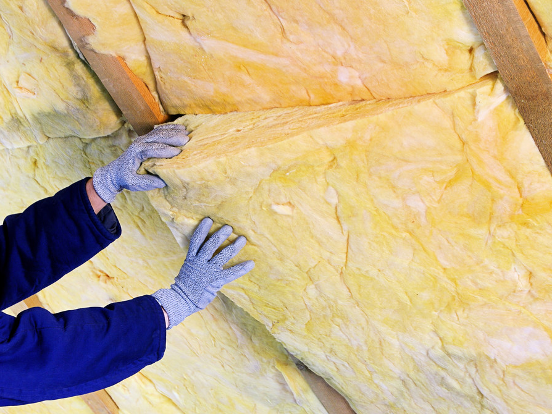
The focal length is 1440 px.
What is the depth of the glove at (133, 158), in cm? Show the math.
Edges: (102, 200), (188, 132)
Real size ≈ 21.9 cm
Apparent size = sqrt((188 - 102)^2 + (200 - 132)^2) = 110 px
Distance from the camera = focal length * real size / apparent size = 1440 * 21.9 / 110 = 286.7 cm
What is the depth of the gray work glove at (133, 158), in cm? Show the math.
Edges: (102, 199), (188, 132)
Real size ≈ 22.1 cm
Apparent size = sqrt((188 - 102)^2 + (199 - 132)^2) = 109 px
Distance from the camera = focal length * real size / apparent size = 1440 * 22.1 / 109 = 292.0 cm
